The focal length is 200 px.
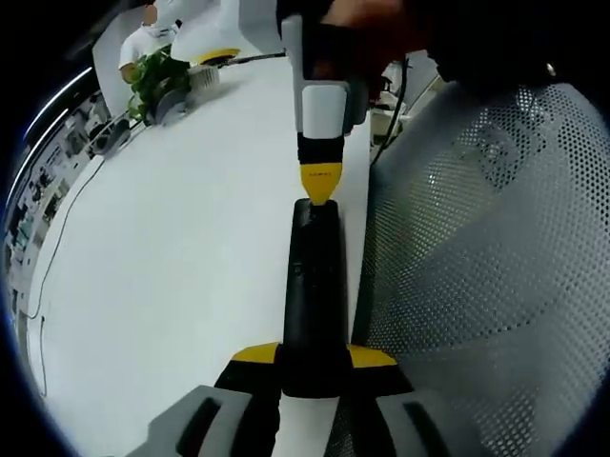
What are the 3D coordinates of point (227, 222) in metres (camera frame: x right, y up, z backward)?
(-0.080, 0.020, -0.171)

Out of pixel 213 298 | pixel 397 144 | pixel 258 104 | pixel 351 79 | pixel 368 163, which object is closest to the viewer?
pixel 351 79

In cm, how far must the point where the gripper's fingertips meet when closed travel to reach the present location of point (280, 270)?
4.5

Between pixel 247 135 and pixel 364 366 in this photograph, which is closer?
pixel 364 366

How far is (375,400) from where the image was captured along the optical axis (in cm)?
5.3

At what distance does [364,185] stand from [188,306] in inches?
7.71

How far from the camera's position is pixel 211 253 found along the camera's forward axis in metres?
0.155

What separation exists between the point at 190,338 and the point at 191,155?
251 millimetres

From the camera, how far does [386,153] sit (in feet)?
0.621

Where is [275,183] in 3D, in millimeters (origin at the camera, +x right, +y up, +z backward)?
(-40, 62, -194)

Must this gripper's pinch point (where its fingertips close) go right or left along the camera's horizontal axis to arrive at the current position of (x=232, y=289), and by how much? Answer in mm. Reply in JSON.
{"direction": "left", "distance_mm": 60}

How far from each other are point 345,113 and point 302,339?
0.401 feet

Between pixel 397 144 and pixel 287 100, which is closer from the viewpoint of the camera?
pixel 397 144

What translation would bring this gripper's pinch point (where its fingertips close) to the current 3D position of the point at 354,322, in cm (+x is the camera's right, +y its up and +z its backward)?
(3.0, -0.4, -0.7)

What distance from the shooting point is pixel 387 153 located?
18.7cm

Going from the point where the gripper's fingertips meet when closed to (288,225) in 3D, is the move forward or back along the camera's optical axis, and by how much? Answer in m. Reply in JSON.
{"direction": "forward", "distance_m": 0.044}

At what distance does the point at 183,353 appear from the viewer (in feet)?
0.369

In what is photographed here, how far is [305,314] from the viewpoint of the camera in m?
0.114

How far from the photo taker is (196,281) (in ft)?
0.468

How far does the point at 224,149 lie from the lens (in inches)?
9.22

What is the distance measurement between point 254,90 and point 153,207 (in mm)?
398

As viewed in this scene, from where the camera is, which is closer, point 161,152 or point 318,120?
point 318,120

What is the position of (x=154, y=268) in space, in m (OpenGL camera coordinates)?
(-0.154, -0.022, -0.147)

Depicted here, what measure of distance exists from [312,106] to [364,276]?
0.399ft

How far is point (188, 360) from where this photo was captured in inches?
4.33

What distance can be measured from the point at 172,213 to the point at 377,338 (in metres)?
0.231

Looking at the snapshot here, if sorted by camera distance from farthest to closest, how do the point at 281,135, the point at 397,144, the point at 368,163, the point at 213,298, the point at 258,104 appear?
1. the point at 258,104
2. the point at 281,135
3. the point at 368,163
4. the point at 397,144
5. the point at 213,298
